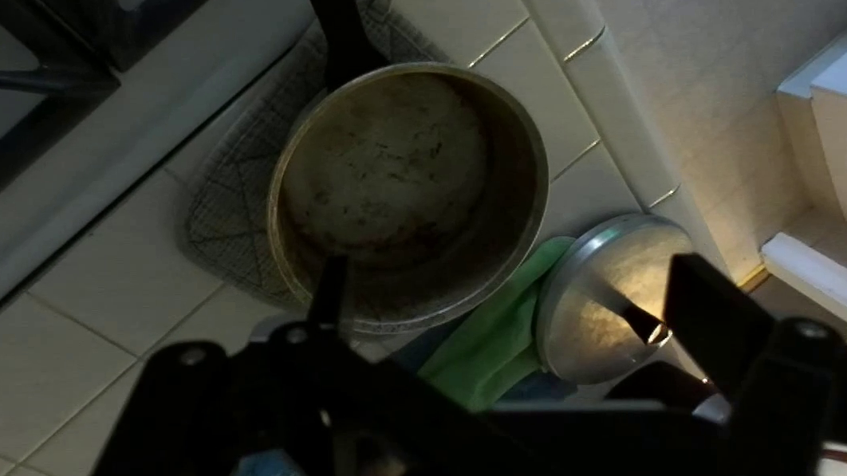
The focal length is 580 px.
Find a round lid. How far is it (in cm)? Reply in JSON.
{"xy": [585, 347], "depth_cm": 46.2}
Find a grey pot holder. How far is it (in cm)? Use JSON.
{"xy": [230, 220], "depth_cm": 36.2}
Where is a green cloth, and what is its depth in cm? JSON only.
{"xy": [486, 359], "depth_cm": 42.7}
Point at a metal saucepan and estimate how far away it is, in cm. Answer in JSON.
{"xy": [406, 167], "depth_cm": 37.7}
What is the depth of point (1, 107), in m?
0.313
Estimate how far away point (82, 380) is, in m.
0.379
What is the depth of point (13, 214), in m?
0.334
